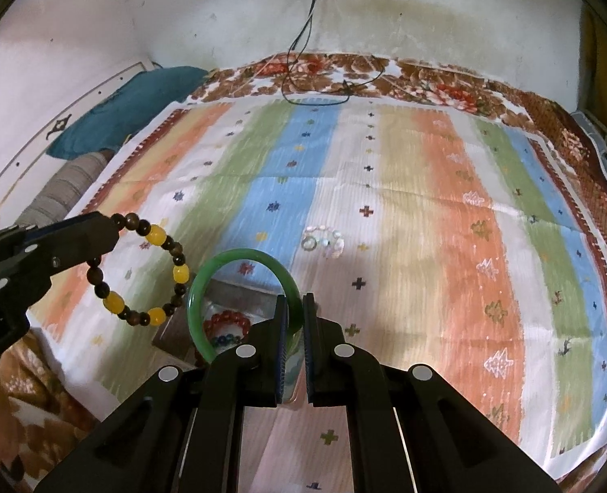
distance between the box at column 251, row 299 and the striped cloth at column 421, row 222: 255 mm
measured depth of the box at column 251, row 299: 249 mm
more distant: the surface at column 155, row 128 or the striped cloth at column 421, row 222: the surface at column 155, row 128
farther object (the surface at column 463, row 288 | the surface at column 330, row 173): the surface at column 330, row 173
